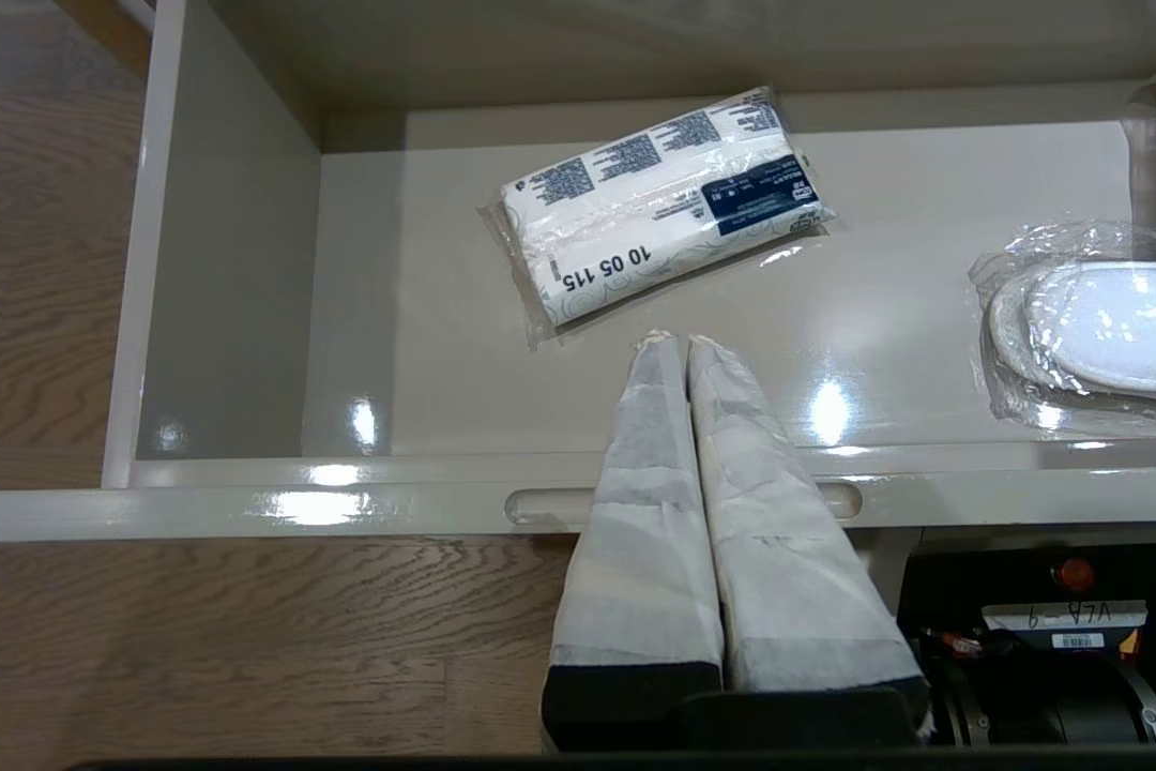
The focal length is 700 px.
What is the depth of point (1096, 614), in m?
0.564
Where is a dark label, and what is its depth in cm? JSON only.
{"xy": [762, 196], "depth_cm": 43.7}
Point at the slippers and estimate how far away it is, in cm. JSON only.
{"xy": [1122, 331], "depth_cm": 42.1}
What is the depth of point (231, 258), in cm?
39.0
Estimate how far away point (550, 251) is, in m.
0.435
